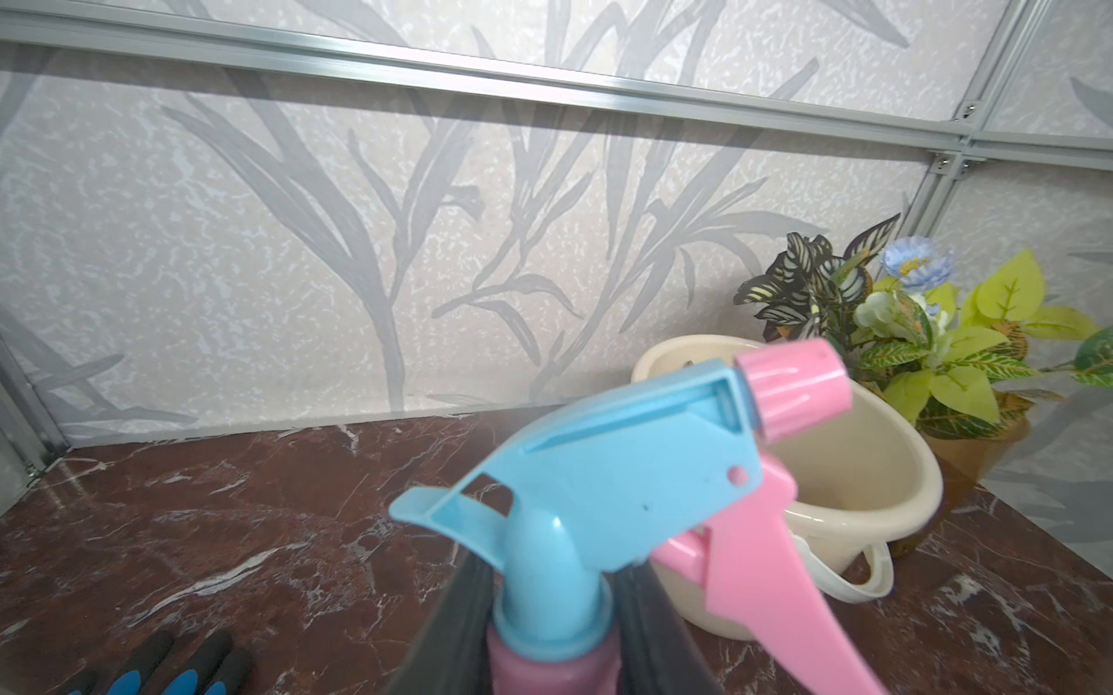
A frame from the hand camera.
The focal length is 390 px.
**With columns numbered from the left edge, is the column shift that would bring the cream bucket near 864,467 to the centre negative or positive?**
negative

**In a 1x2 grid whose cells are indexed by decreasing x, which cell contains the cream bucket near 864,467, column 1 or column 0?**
column 0

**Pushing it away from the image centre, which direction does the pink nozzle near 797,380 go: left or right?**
right

